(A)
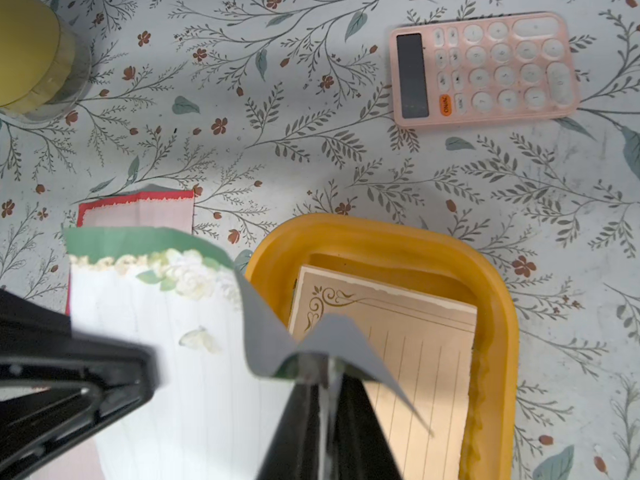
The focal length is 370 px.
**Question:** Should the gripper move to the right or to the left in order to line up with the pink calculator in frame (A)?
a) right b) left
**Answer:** a)

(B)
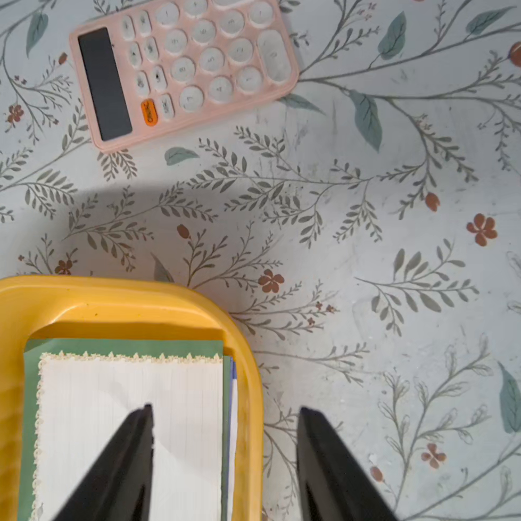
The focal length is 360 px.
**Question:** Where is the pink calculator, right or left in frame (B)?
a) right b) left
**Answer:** b)

